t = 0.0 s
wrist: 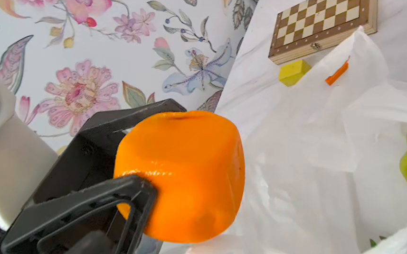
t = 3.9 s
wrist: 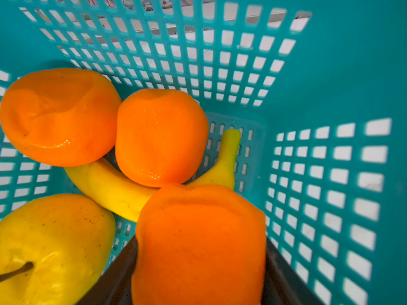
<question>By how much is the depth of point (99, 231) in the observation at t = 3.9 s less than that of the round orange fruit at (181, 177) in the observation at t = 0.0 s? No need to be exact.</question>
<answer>0.04 m</answer>
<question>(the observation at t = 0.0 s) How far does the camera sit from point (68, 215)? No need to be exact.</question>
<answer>Approximately 0.19 m</answer>
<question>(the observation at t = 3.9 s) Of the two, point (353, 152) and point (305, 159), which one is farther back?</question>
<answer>Point (305, 159)</answer>
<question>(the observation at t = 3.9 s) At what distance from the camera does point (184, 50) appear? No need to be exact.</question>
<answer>Approximately 0.11 m</answer>
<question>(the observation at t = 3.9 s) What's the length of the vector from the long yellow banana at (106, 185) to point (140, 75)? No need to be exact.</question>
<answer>Approximately 0.09 m</answer>
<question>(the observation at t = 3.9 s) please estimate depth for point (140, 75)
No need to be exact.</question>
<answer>Approximately 0.14 m</answer>
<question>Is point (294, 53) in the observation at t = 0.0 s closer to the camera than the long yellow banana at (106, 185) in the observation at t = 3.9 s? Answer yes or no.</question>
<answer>No</answer>
